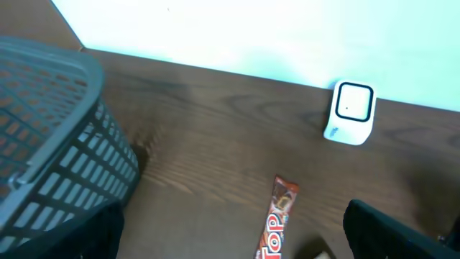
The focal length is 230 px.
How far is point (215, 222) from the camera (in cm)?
46.3
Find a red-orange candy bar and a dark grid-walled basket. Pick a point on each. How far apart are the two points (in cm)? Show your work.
Red-orange candy bar: pixel (283, 194), depth ≈ 46.9 cm
Dark grid-walled basket: pixel (69, 168), depth ≈ 29.2 cm
Difference in the image plane ≈ 31.9 cm
Depth difference = 46.9 − 29.2 = 17.7 cm
Distance = √(difference in the image plane² + depth difference²) = √(31.9² + 17.7²) = 36.5 cm
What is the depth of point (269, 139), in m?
0.552
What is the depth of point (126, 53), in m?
0.727
